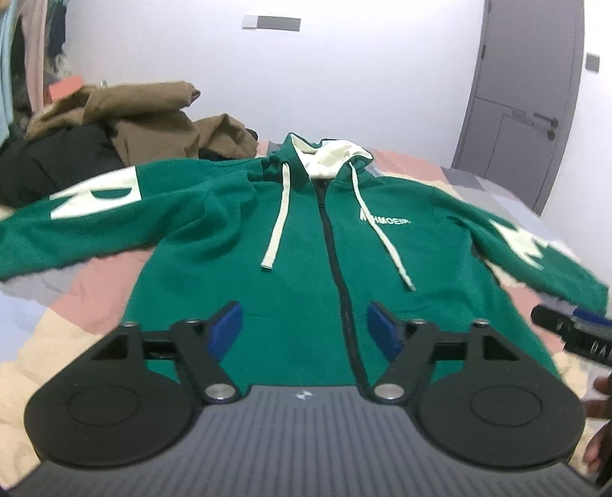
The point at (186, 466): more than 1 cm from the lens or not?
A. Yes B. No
A
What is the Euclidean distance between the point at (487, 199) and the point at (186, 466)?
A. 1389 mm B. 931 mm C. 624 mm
B
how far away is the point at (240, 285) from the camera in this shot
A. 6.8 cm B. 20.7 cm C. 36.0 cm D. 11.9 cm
C
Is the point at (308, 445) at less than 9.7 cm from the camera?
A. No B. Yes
B
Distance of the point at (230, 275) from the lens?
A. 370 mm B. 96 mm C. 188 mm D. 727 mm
A
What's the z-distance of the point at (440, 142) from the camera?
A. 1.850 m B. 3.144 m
A
